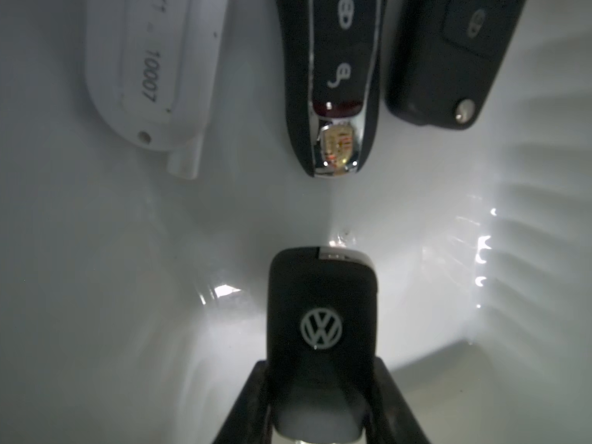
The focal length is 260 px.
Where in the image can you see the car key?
(321, 307)

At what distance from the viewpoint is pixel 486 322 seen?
131 millimetres

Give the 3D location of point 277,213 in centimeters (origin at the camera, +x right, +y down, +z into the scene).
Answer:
(-0.7, -0.3, 10.6)

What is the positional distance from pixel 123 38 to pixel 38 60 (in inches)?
1.00

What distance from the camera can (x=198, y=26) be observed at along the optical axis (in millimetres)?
72

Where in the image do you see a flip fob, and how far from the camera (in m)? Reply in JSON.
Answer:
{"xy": [452, 55], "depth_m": 0.075}

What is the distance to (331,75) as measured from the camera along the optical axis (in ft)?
0.242

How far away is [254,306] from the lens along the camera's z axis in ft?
0.396

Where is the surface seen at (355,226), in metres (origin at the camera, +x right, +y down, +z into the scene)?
(0.026, 0.002, 0.109)

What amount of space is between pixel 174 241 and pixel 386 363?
125 mm

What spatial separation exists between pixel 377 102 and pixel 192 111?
0.058 m

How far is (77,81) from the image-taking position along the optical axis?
0.079m

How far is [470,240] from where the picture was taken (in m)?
0.113

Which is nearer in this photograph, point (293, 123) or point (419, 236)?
point (293, 123)

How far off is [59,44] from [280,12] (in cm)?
6.0

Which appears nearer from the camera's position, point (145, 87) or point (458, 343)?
point (145, 87)

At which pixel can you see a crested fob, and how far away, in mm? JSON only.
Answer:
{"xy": [335, 87], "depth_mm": 76}

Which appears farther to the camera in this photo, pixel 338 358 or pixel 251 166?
pixel 251 166

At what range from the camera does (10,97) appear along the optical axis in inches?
3.07

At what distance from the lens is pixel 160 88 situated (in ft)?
0.255

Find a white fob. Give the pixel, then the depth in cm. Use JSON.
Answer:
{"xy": [152, 75], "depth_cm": 7.6}
